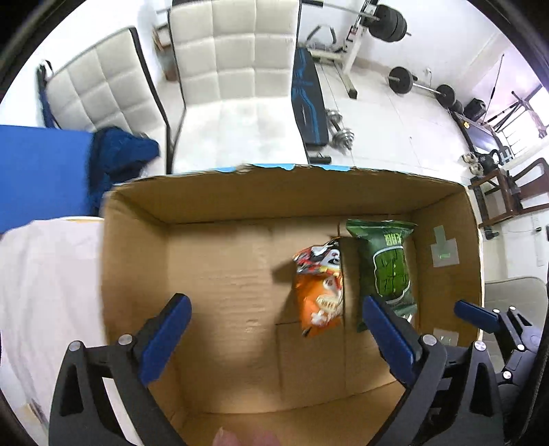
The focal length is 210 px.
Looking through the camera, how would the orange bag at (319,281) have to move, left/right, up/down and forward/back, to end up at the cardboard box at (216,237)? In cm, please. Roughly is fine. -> left 11cm, up 4cm and forward 4cm
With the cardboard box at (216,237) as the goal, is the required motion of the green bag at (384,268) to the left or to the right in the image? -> left
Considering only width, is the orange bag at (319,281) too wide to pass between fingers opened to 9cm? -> no
